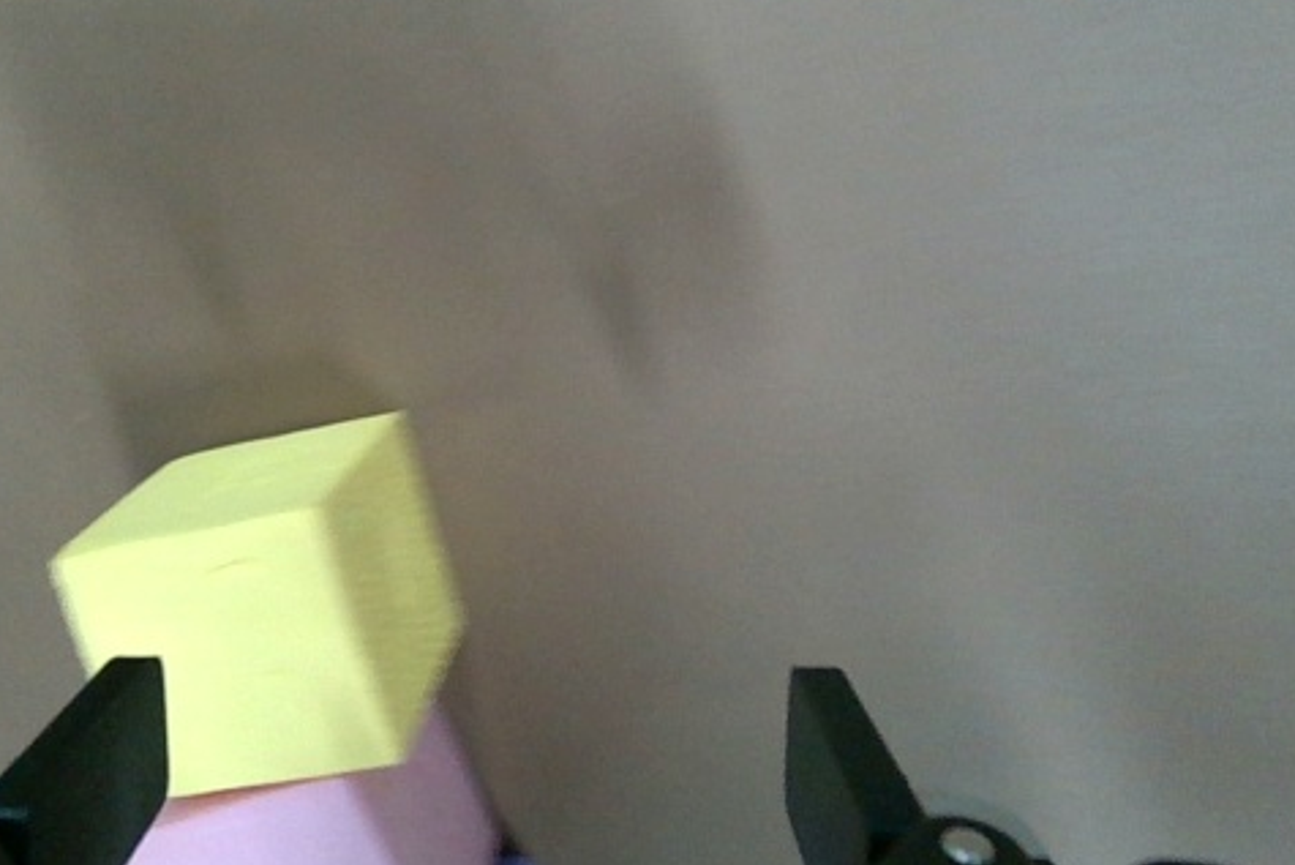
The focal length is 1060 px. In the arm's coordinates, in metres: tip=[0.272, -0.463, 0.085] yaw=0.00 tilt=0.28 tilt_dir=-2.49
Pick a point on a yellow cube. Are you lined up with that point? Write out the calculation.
Yellow cube: at (271, 601)
Going straight down, the gripper lands at: (587, 485)
Error right in the image ≈ -0.052 m
Error up in the image ≈ -0.003 m
Image right, in the arm's axes = (cos(yaw), sin(yaw)) = (cos(0.00), sin(0.00)) = (1.000, 0.000)
Image up, in the arm's axes = (-sin(yaw), cos(yaw)) = (0.000, 1.000)
Move = error right * image right + error up * image up = -0.052 * (1.000, 0.000) + (-0.003) * (0.000, 1.000) = (-0.052, -0.003) m
New position = tip + move = (0.272, -0.463) + (-0.052, -0.003) = (0.220, -0.466) m
Distance to move = sqrt((-0.052)^2 + (-0.003)^2) = 0.052 m
Lined up (within 0.02 m)? 0.052 >= 0.02, so no
